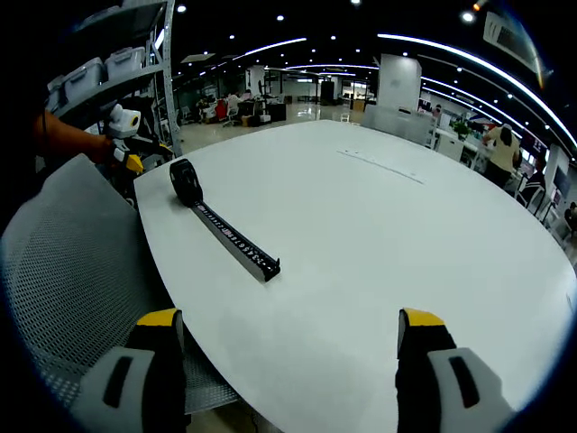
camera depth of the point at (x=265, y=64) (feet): 15
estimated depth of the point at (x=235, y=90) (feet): 17
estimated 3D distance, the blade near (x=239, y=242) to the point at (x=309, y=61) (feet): 23
